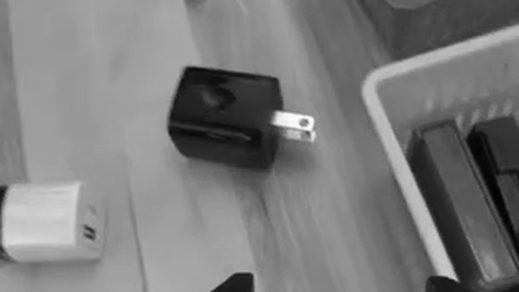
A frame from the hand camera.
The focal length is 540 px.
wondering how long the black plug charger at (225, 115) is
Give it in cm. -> 5.6 cm
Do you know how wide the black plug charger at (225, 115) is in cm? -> 3.7 cm
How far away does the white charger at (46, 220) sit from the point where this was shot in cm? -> 19.6 cm
